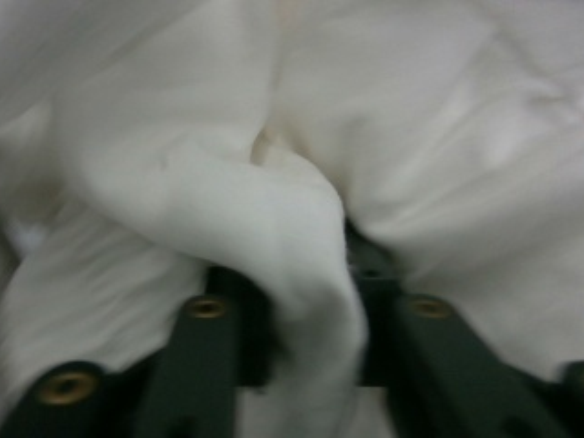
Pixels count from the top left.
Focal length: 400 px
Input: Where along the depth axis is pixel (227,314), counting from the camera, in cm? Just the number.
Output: 7.0
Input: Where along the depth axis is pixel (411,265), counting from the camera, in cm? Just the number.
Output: 10.9
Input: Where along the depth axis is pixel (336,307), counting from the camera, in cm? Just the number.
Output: 7.9
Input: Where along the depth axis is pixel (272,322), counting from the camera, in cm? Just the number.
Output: 8.4
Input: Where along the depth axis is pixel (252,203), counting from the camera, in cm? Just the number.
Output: 8.6
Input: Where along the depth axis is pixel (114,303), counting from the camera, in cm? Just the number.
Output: 9.1
